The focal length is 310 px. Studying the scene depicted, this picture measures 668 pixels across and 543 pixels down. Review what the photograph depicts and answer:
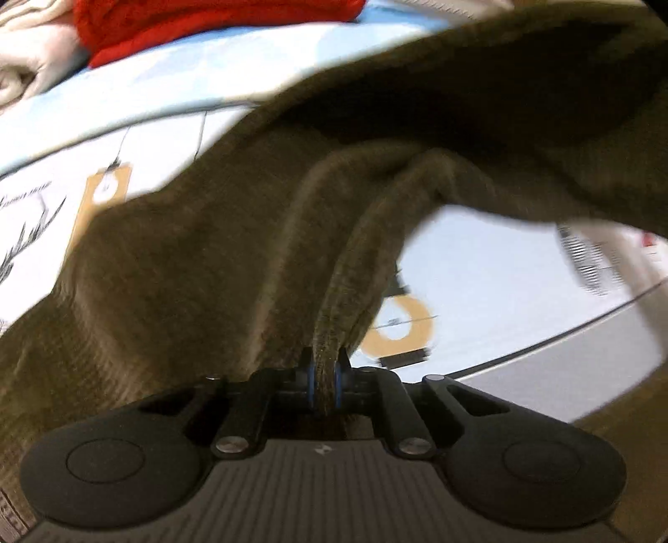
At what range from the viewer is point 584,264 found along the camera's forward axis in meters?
0.248

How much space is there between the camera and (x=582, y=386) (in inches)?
7.25

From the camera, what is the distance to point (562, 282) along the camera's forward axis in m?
0.234

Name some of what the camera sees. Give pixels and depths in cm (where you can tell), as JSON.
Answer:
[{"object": "pants", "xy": [208, 258]}, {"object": "light blue sheet", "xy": [175, 79], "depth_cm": 34.3}, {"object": "red blanket", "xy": [200, 24], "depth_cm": 40.2}, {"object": "cream blanket", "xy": [29, 54]}, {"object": "white printed cover", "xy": [38, 217]}]

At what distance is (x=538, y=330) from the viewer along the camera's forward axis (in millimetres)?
209

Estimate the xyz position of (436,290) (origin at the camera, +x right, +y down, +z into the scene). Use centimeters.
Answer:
(8.2, 0.9, 21.9)

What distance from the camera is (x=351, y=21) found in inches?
18.63

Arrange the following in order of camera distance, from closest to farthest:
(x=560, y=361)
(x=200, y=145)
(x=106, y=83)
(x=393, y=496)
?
(x=393, y=496) < (x=560, y=361) < (x=200, y=145) < (x=106, y=83)

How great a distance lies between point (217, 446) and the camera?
0.059 meters

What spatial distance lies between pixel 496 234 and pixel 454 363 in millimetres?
133

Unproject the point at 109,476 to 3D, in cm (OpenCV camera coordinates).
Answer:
(-4.2, 3.9, 4.1)

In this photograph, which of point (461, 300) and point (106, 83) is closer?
point (461, 300)

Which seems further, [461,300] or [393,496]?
[461,300]

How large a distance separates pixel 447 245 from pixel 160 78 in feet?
1.492

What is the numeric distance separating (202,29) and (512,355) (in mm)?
683

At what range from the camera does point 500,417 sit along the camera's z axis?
65mm

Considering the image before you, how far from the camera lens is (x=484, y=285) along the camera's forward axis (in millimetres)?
225

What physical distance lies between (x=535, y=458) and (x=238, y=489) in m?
0.061
